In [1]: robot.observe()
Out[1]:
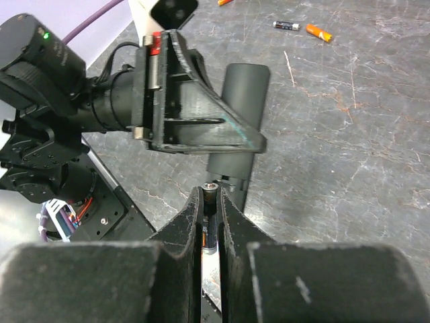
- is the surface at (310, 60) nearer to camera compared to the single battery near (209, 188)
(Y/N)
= N
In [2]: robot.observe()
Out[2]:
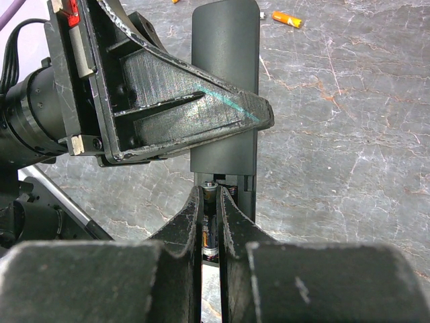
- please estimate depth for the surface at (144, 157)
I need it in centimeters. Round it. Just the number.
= 15
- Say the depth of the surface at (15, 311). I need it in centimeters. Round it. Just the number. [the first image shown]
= 3
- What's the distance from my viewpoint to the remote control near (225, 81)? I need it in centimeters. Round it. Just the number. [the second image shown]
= 14
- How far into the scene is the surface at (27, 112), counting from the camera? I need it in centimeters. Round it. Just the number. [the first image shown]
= 23
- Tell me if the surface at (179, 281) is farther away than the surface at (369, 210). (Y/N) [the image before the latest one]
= N
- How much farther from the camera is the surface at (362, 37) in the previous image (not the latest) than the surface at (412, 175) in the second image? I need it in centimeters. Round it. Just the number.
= 11
